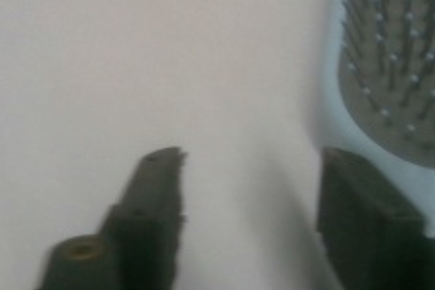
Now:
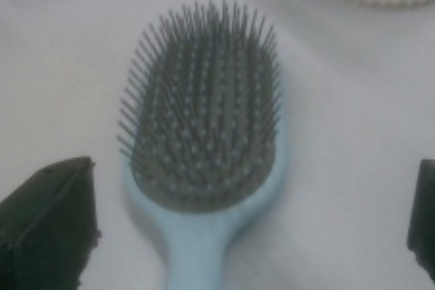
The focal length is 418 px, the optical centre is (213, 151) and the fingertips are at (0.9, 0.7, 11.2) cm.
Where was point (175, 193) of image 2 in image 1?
[413, 136]
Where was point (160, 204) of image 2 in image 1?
[385, 147]
